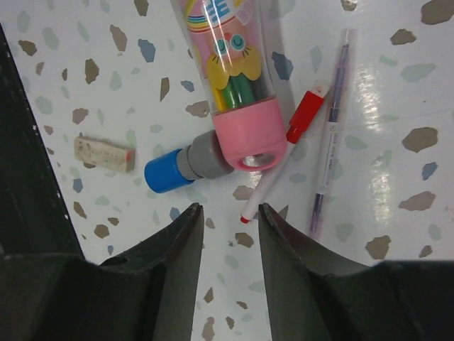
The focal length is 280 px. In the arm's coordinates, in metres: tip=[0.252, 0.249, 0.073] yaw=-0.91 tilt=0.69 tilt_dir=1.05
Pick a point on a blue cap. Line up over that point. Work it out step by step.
Blue cap: at (164, 177)
Going straight down, the gripper lands at: (256, 178)
Offset right in the picture ≈ -0.062 m
Offset up in the picture ≈ 0.002 m
Picture right, in the arm's axes = (cos(yaw), sin(yaw)) = (cos(-0.91), sin(-0.91)) = (0.614, -0.790)
Picture up, in the arm's axes = (-sin(yaw), cos(yaw)) = (0.790, 0.614)
Move = offset right × picture right + offset up × picture up = -0.062 × (0.614, -0.790) + 0.002 × (0.790, 0.614) = (-0.036, 0.050) m
Goal = tip + move = (0.252, 0.249) + (-0.036, 0.050) = (0.216, 0.299) m
Length of the move = √((-0.036)² + 0.050²) = 0.062 m
Lined up already (within 0.02 m)? 0.062 ≥ 0.02, so no
